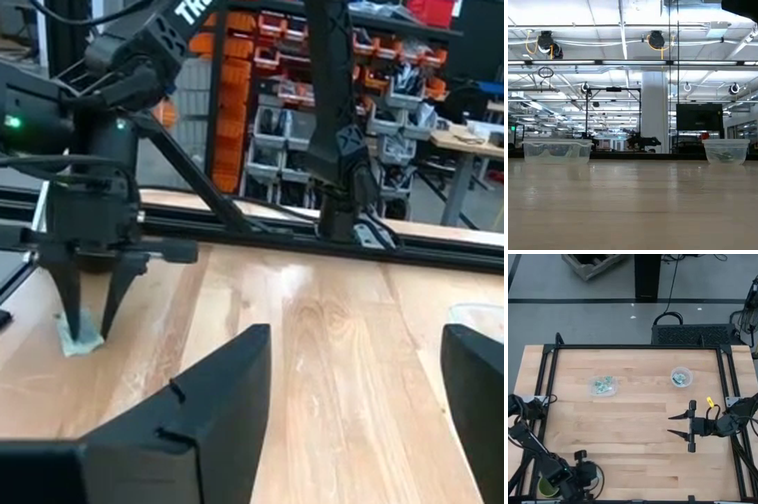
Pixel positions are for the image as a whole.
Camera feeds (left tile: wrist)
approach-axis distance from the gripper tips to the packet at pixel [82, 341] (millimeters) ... 285
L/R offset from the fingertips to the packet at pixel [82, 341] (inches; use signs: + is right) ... -8
